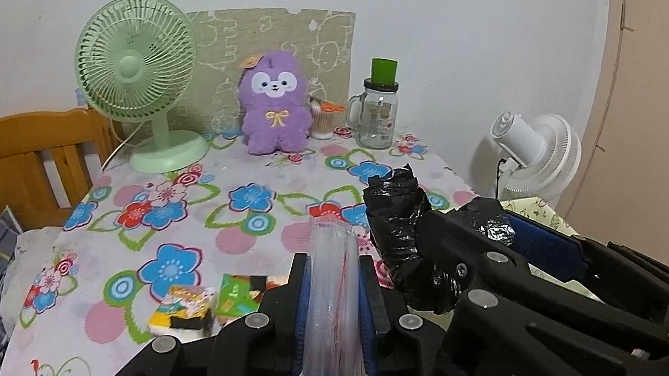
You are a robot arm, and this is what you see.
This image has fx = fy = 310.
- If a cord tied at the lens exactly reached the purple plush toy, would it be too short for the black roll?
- No
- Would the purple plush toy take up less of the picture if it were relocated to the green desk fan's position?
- No
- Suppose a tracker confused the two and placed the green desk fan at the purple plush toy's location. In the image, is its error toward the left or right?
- Right
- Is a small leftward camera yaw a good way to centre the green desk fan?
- Yes
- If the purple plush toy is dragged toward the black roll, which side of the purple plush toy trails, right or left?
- Left
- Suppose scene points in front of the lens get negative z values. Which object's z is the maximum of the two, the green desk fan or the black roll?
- The black roll
